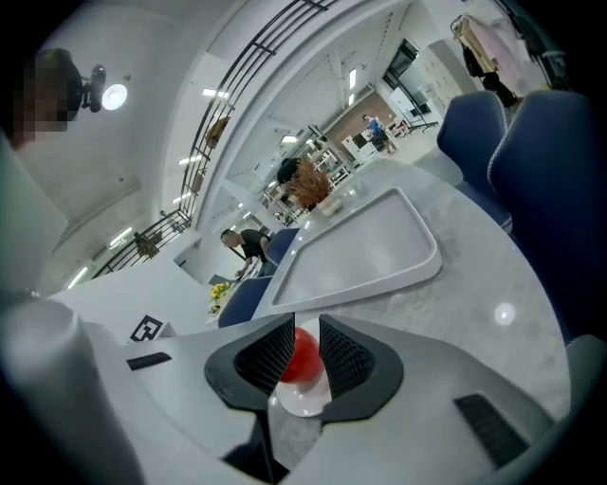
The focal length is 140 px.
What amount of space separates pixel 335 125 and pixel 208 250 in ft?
22.889

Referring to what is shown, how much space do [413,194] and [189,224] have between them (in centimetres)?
577.3

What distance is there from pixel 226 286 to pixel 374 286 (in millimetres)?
1278

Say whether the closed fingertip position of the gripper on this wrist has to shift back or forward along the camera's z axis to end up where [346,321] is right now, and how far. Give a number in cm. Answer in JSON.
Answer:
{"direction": "back", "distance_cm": 2.1}

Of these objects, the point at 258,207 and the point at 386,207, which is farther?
the point at 258,207

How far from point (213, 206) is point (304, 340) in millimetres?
4351

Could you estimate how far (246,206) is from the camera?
3.097m

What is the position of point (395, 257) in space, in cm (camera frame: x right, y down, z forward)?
(13.5, 1.7, 19.3)

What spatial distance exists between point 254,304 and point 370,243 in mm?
559

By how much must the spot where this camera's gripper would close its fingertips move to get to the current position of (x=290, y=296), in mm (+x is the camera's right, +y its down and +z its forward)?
(-30, 76, 248)

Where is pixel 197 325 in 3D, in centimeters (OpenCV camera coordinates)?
(-176.4, 131.0, 185.2)

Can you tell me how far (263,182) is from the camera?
2.718 metres

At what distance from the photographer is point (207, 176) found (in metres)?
2.718

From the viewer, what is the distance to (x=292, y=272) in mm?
446

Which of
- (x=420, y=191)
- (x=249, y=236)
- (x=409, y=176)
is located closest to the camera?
(x=420, y=191)

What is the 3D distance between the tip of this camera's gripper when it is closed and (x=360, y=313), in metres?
0.120

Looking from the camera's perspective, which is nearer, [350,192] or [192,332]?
[350,192]

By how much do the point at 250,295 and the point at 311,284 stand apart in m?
0.435

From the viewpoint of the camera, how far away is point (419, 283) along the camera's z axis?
0.469ft

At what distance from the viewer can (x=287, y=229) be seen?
3.359 ft

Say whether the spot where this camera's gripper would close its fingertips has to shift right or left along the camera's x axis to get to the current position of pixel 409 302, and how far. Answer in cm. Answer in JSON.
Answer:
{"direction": "right", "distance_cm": 12.8}

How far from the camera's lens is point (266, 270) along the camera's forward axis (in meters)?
1.707

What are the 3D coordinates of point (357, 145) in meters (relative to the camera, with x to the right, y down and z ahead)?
(1.806, -3.503, 4.232)

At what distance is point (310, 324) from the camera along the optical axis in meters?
0.233

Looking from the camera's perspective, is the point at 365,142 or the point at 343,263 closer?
the point at 343,263

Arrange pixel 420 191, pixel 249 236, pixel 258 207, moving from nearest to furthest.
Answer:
pixel 420 191, pixel 249 236, pixel 258 207

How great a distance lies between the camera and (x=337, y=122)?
4635 millimetres
